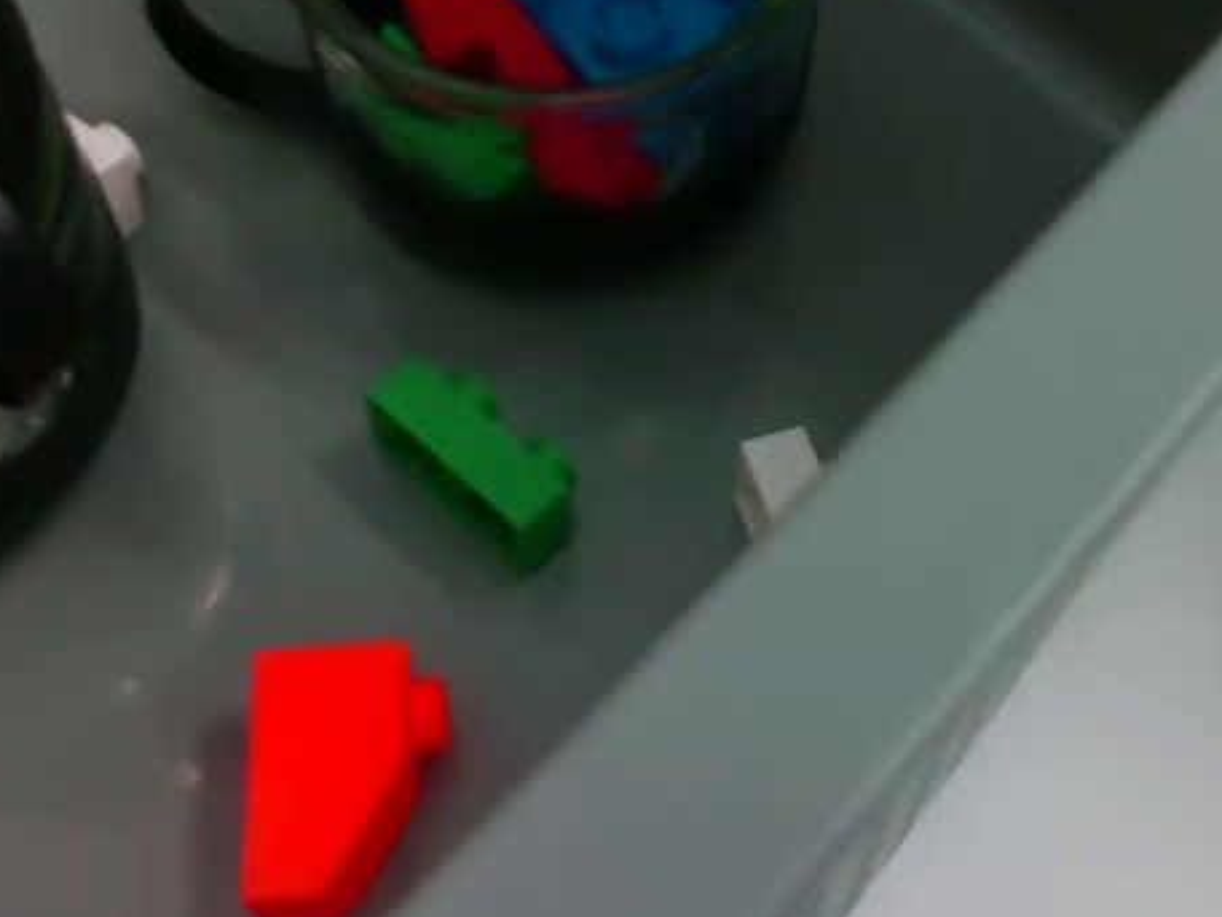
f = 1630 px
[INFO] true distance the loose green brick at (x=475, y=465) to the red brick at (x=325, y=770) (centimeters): 4
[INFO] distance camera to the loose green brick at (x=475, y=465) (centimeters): 21
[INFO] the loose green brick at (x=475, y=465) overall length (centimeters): 3
